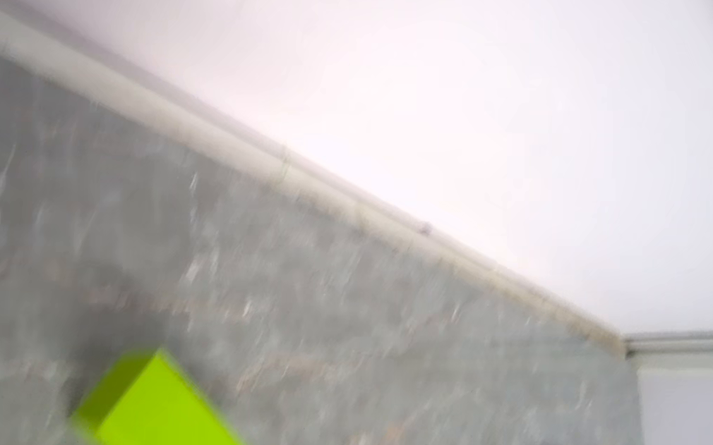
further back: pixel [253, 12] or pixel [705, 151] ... pixel [705, 151]
